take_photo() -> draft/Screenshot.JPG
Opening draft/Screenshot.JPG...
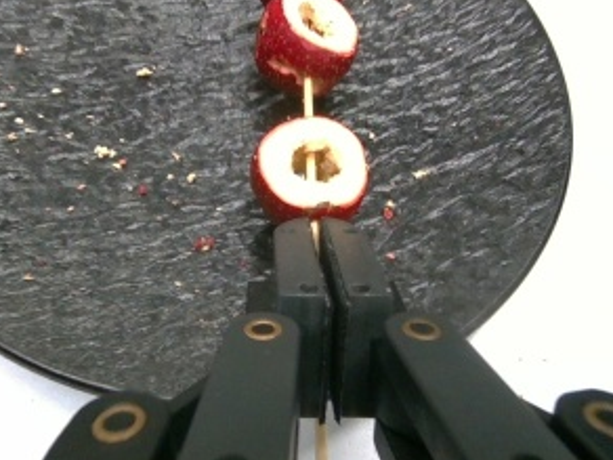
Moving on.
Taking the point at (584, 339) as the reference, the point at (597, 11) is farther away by 0.07 metres.
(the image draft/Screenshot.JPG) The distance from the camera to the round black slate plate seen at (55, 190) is 0.12 metres.
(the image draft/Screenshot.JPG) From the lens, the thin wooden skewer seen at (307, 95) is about 0.13 metres away.
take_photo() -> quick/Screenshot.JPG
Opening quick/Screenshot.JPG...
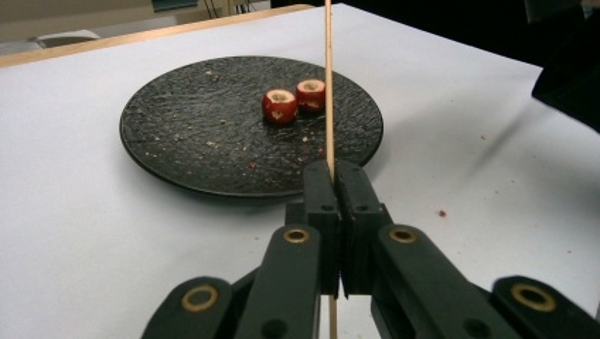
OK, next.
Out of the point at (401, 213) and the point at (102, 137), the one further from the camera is the point at (102, 137).
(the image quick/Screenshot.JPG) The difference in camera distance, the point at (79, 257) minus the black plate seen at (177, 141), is -0.06 metres.
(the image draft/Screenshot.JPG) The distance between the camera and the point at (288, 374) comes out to 0.06 metres.
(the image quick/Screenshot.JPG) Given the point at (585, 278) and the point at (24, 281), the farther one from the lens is the point at (585, 278).
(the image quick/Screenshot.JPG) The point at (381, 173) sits 0.24 metres from the camera.
